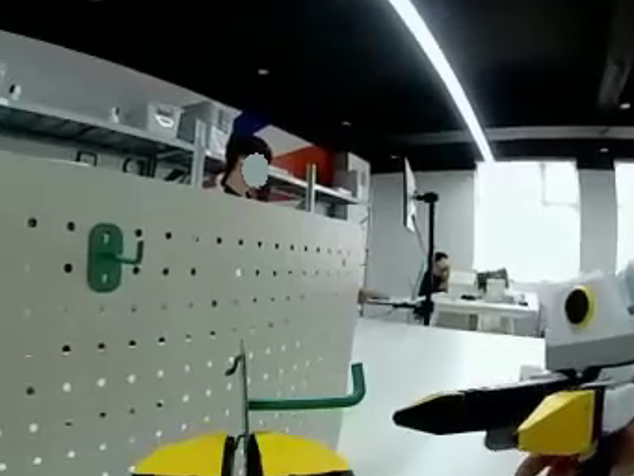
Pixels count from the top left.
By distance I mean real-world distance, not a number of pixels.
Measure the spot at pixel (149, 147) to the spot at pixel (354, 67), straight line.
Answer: approximately 6.7 ft
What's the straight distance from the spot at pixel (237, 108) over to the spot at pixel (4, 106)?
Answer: approximately 8.6 ft
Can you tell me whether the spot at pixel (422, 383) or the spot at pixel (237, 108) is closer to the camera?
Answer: the spot at pixel (422, 383)
